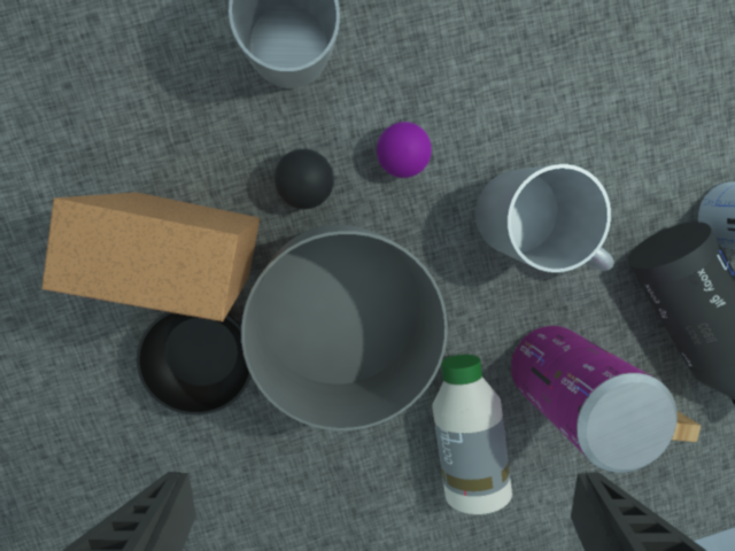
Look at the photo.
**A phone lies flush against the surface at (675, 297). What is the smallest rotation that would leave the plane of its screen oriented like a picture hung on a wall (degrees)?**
39

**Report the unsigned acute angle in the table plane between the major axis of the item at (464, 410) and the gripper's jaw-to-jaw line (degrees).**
82

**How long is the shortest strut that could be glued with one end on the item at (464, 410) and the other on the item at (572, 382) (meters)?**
0.020

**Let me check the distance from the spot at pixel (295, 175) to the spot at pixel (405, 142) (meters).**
0.079

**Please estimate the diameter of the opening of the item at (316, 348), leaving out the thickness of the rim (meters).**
0.129

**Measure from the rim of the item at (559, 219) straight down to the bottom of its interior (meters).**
0.071

